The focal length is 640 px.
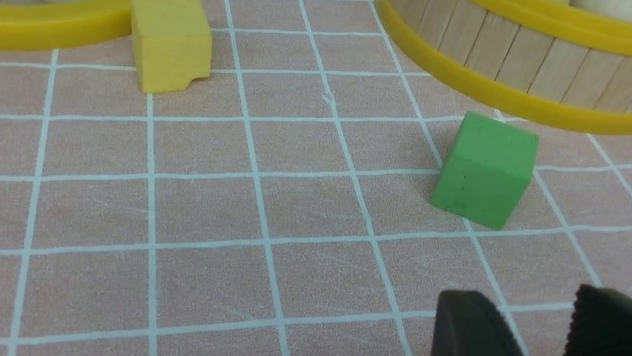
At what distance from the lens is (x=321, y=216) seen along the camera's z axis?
0.315 metres

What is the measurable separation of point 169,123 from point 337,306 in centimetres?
13.3

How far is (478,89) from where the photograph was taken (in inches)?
15.49

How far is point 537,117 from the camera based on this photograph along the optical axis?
392mm

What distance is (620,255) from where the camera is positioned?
0.343 meters

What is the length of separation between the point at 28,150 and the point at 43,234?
53mm

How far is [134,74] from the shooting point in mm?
358

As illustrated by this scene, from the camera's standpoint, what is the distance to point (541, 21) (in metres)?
0.351

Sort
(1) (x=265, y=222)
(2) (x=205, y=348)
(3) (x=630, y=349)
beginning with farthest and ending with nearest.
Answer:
(1) (x=265, y=222) > (2) (x=205, y=348) > (3) (x=630, y=349)

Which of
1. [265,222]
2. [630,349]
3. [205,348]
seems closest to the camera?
[630,349]

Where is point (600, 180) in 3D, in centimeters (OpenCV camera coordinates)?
(15.9, 0.2, 37.3)

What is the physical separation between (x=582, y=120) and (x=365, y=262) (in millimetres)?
174

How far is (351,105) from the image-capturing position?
378 mm

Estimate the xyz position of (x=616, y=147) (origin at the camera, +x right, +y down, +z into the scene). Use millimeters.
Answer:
(177, -18, 393)

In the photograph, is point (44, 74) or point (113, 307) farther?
point (44, 74)

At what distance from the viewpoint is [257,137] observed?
1.130 ft

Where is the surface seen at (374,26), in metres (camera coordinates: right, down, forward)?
(0.040, -0.103, 0.441)

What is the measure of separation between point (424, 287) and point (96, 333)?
5.68 inches

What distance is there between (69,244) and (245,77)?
0.152 m

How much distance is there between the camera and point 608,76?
365 mm

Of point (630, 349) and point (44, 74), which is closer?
point (630, 349)

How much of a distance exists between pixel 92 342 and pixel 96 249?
45 mm

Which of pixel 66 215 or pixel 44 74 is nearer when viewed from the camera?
pixel 66 215
